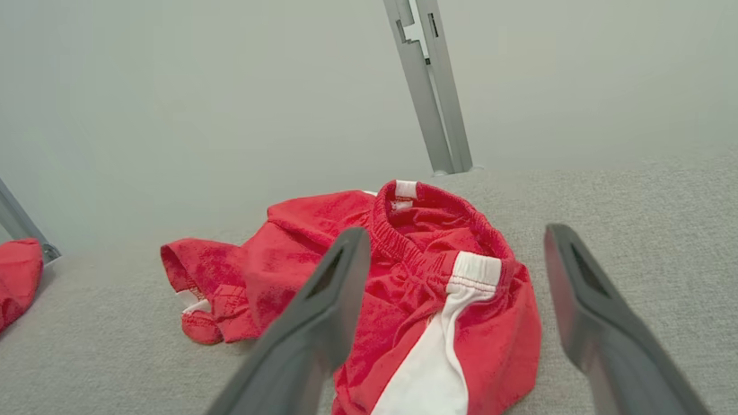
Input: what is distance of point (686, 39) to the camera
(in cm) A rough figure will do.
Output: 57 centimeters
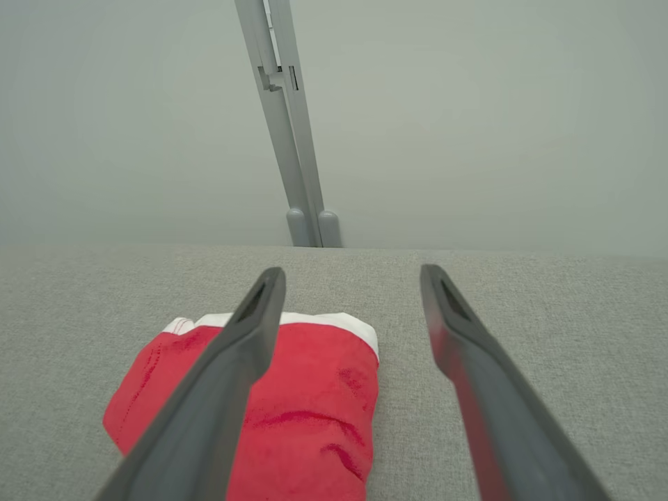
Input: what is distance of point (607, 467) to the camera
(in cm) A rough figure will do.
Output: 20 centimeters
